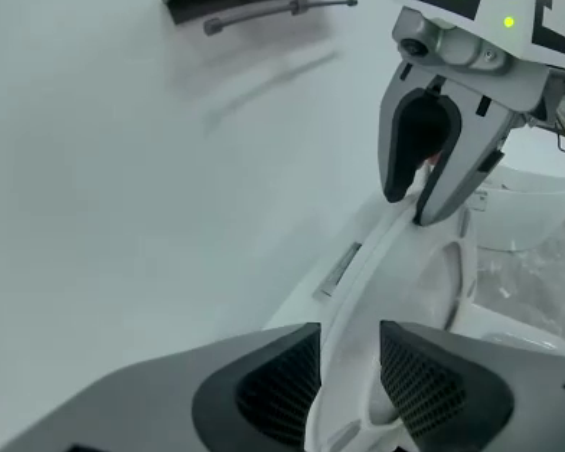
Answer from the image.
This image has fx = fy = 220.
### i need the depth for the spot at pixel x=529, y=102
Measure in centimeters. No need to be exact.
In camera coordinates, the spot at pixel x=529, y=102 has a depth of 5 cm.

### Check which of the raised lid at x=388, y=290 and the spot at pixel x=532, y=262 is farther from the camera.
Between the spot at pixel x=532, y=262 and the raised lid at x=388, y=290, the one that lies farther from the camera is the spot at pixel x=532, y=262.

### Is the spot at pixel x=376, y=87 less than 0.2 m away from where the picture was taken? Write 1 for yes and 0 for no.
0

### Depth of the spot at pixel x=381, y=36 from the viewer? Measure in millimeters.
The z-distance from the camera to the spot at pixel x=381, y=36 is 413 mm.

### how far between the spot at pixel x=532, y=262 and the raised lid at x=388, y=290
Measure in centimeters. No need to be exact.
In the real scene, the spot at pixel x=532, y=262 and the raised lid at x=388, y=290 are separated by 110 cm, point to point.

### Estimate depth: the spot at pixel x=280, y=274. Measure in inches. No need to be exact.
From the lens, the spot at pixel x=280, y=274 is about 17 in away.

